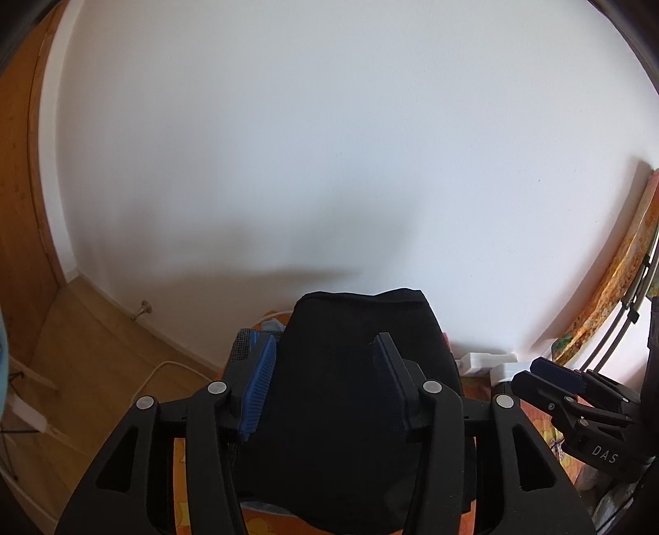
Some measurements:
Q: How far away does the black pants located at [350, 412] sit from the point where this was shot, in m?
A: 0.176 m
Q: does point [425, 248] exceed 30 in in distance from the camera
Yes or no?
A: no
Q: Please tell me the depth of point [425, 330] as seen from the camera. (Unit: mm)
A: 235 mm
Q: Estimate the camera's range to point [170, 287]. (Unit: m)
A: 0.565 m
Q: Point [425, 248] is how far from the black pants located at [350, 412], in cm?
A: 24.4 cm
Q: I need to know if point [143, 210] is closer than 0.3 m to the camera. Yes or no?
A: no
